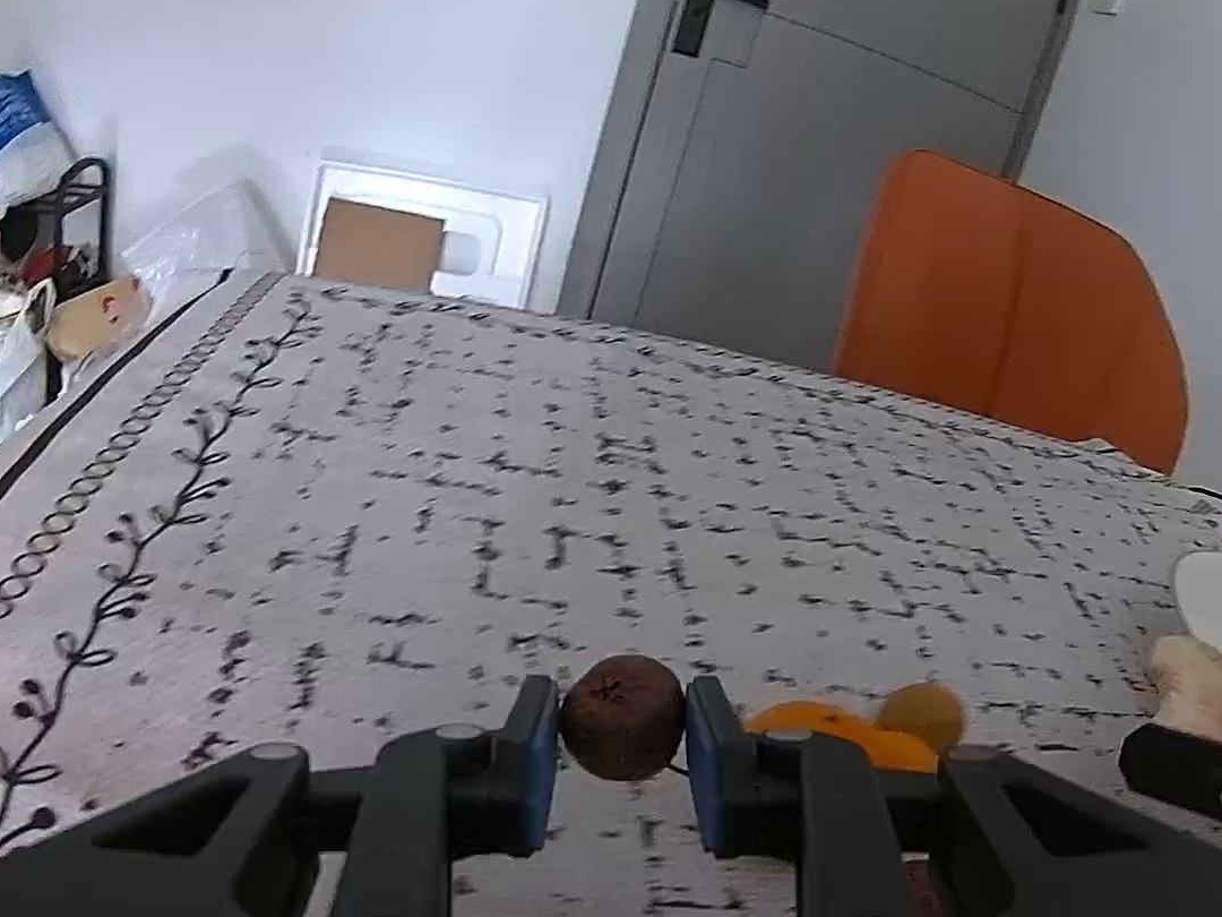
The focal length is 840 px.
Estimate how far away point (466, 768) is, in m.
0.098
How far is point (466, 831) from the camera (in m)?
0.093
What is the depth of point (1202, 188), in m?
1.077
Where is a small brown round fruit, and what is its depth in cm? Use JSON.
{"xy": [621, 718], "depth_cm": 13.0}
